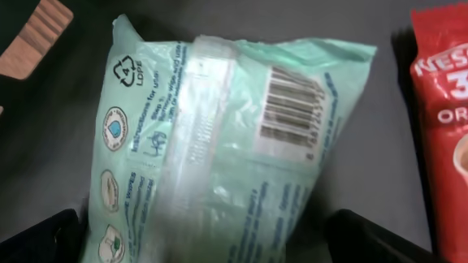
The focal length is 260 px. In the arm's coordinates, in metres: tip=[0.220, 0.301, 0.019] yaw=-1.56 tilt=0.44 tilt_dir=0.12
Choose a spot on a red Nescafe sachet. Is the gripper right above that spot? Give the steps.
Red Nescafe sachet: at (439, 122)
Spot straight below the gripper: (206, 223)
Gap right in the picture ≈ 0.079 m
Gap up in the picture ≈ 0.037 m
Picture right, in the arm's axes = (cos(yaw), sin(yaw)) = (cos(-1.56), sin(-1.56)) = (0.011, -1.000)
Picture up, in the arm's axes = (-sin(yaw), cos(yaw)) = (1.000, 0.011)
Move = gap right × picture right + gap up × picture up = 0.079 × (0.011, -1.000) + 0.037 × (1.000, 0.011) = (0.038, -0.079) m
Target = tip + move = (0.220, 0.301) + (0.038, -0.079) = (0.258, 0.222) m
Length of the move = √(0.038² + (-0.079)²) = 0.088 m
Lined up (within 0.02 m)? 0.088 ≥ 0.02, so no
